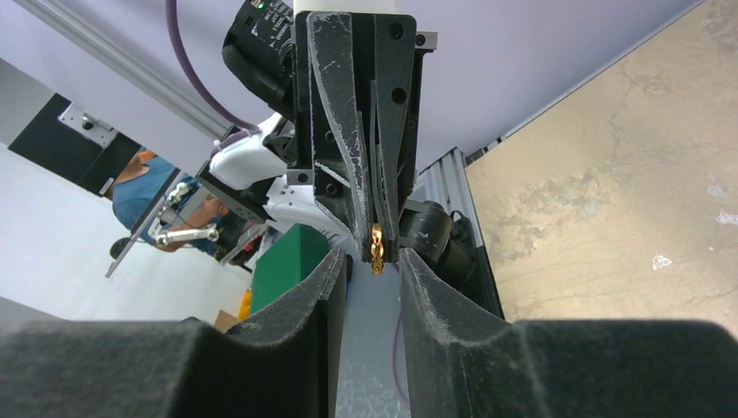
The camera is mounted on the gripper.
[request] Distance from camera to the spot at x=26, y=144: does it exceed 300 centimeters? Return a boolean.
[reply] False
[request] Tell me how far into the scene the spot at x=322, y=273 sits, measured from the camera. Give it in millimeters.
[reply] It's roughly 111 millimeters from the lens.
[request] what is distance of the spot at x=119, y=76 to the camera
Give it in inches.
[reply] 25.6 inches or so.
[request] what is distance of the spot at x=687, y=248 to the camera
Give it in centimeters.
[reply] It's about 36.9 centimeters away.
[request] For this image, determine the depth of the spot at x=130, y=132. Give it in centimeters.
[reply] Around 73.7 centimeters.
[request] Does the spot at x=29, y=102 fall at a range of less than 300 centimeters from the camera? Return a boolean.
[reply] True
